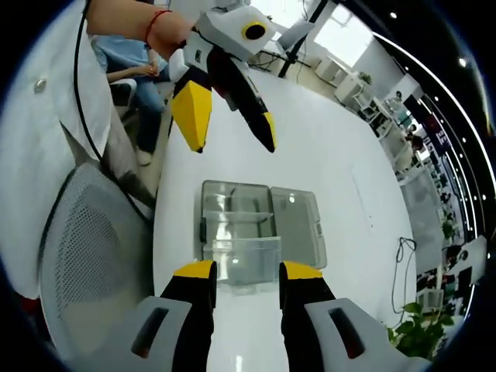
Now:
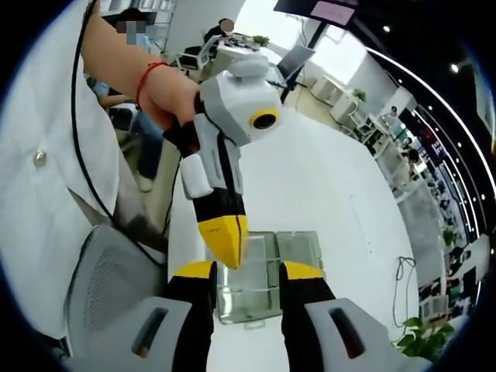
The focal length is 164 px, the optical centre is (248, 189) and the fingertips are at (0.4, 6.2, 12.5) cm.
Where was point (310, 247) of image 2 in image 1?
[307, 208]
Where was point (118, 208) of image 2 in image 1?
[107, 156]
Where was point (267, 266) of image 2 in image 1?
[260, 223]
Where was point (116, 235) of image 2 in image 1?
[100, 177]
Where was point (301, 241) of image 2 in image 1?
[298, 201]
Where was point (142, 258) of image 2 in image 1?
[127, 206]
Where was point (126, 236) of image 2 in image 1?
[114, 184]
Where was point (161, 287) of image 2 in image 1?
[146, 244]
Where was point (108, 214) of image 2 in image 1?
[100, 158]
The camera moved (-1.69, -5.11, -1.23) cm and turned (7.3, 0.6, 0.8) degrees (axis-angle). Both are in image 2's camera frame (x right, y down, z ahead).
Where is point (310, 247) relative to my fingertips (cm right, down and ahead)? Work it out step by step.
Match in image 1: (307, 208)
Lens distortion: too large to triangulate
Depth ≈ 33.4 cm
Right of the camera ≈ 13.9 cm
Down from the camera ≈ 13.0 cm
Offset = (right, down, depth) - fingertips = (13.9, 13.0, 33.4) - (0.4, 6.2, 12.5) = (13.5, 6.8, 20.9) cm
Is that point where the fingertips would close? no
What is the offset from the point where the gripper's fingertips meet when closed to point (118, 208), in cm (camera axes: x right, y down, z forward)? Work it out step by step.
Match in image 1: (107, 156)
Lens distortion: too large to triangulate
Depth ≈ 20.2 cm
Right of the camera ≈ -21.0 cm
Down from the camera ≈ 3.1 cm
Offset = (right, down, depth) - fingertips = (-21.0, 3.1, 20.2) - (0.4, 6.2, 12.5) = (-21.4, -3.1, 7.7) cm
Is that point where the fingertips would close? no
